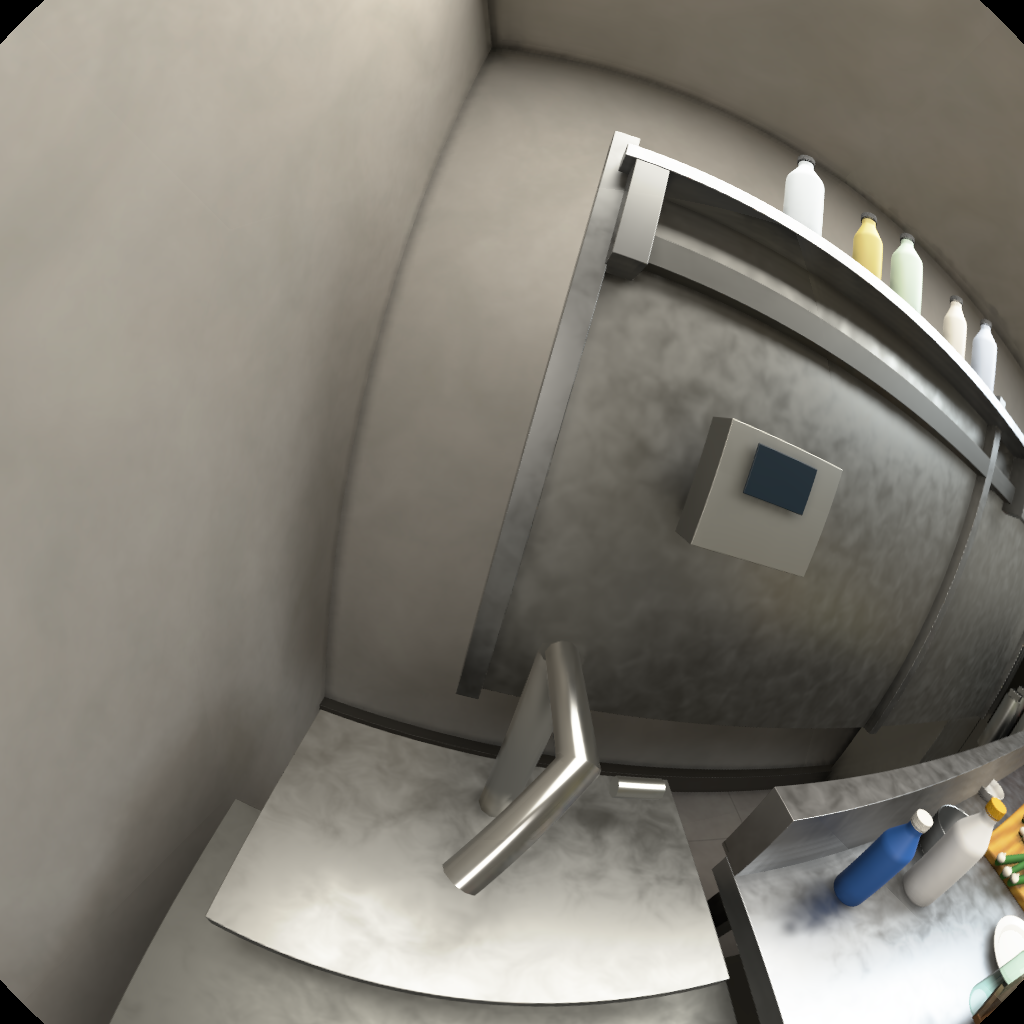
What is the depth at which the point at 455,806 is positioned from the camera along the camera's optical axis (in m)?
0.510

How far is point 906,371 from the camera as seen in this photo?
25.56 inches

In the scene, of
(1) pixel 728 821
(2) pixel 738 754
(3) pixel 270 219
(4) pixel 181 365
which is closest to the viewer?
(4) pixel 181 365

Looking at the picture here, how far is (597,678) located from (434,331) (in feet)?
3.541

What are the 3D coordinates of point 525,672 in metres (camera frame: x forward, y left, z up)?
(0.845, -0.029, -0.341)

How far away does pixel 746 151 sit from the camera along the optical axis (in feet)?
3.201

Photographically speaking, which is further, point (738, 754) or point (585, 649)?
point (738, 754)

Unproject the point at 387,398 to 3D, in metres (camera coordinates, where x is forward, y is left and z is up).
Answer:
(1.260, 0.397, 0.362)

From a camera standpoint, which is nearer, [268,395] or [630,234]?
[630,234]

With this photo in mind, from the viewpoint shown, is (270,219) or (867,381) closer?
(270,219)

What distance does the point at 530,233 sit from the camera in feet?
3.665

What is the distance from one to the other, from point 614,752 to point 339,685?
48.49 inches

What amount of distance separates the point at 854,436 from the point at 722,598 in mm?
480

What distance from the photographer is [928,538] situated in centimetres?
75.2

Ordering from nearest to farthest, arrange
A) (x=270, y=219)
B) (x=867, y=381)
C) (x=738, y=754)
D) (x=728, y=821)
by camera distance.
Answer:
(x=270, y=219), (x=867, y=381), (x=728, y=821), (x=738, y=754)

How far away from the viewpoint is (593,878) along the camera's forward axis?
1.385 feet

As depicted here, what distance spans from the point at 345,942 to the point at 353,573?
4.089 feet

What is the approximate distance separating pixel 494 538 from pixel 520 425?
0.376 metres

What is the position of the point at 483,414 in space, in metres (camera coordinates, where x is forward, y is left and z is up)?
(1.270, 0.088, 0.302)

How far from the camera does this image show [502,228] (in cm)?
111.4

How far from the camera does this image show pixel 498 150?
103.3cm

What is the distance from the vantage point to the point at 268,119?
356 millimetres

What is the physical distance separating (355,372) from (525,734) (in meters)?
1.072
